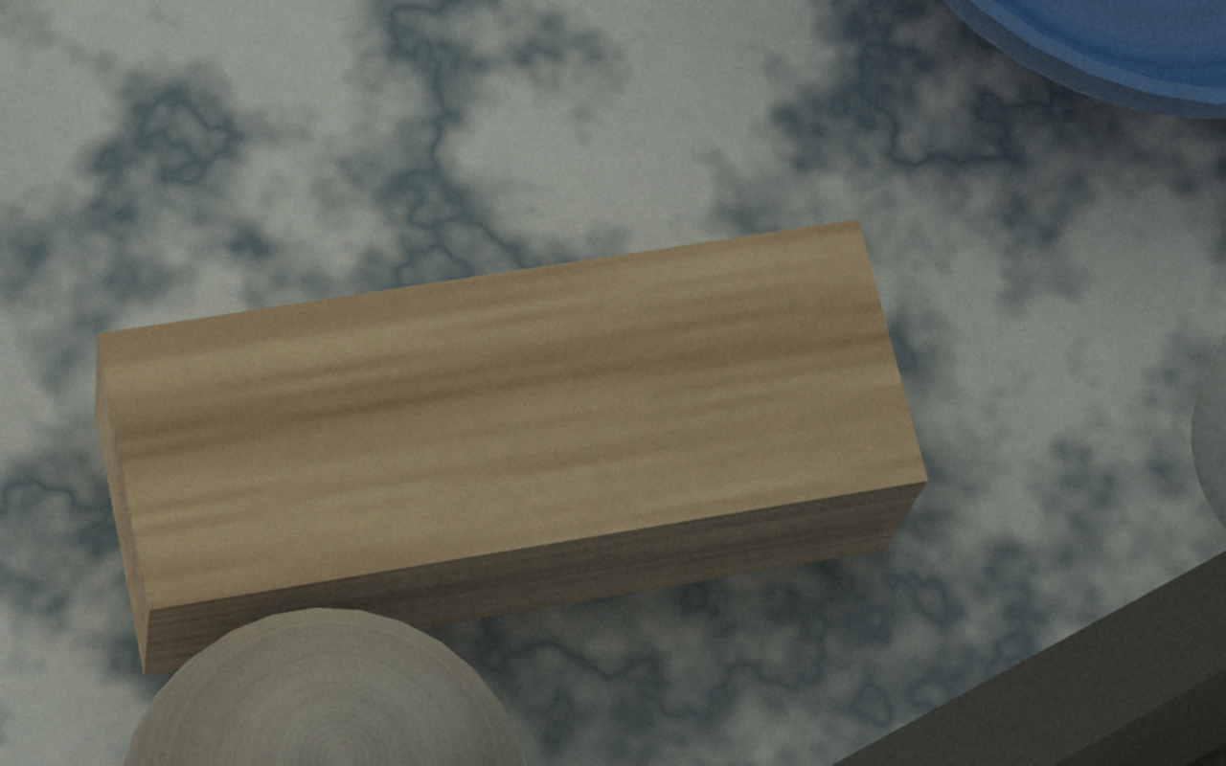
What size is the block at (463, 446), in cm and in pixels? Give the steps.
Real size: about 13.5 cm
Endpoints: (112, 506), (898, 372)
Size in pixels = sqrt((898 - 112)^2 + (506 - 372)^2) = 797 px
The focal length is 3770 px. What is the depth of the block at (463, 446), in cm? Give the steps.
Distance from the camera = focal length * real size / size in pixels = 3770 * 13.5 / 797 = 63.9 cm
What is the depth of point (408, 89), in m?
0.691
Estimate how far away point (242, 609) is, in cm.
62.1
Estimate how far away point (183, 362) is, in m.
0.627
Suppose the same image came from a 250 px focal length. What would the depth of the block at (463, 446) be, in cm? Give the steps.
Distance from the camera = focal length * real size / size in pixels = 250 * 13.5 / 797 = 4.2 cm
